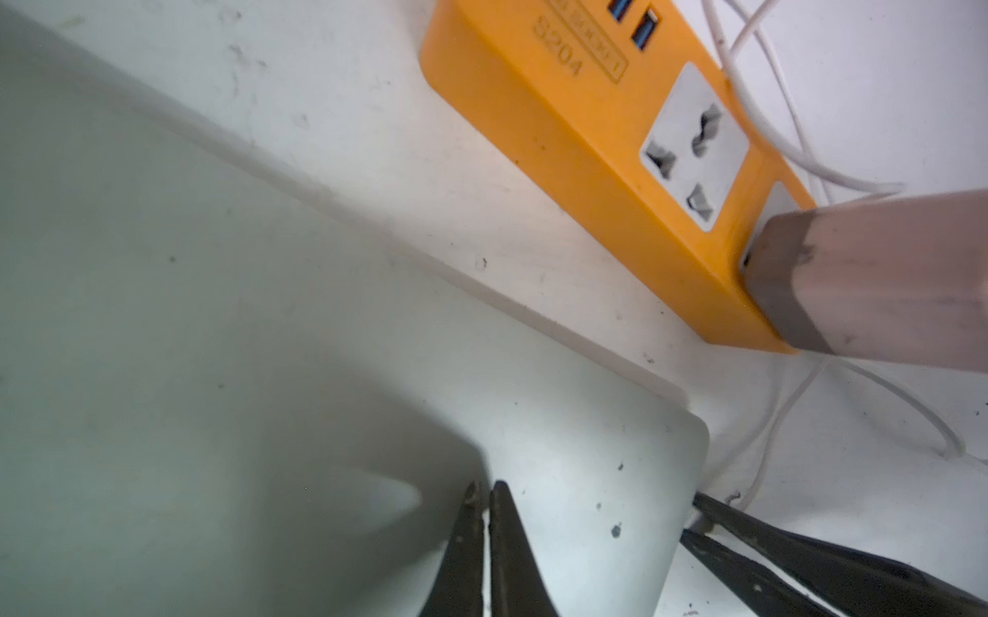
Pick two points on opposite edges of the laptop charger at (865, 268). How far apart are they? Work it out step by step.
True size ≈ 4.3 cm
Edge pixels: (865, 200), (865, 359)
Size in pixels = 359 - 200 = 159 px
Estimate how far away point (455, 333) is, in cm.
9.8
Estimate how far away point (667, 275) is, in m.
0.118
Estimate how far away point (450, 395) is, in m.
0.099
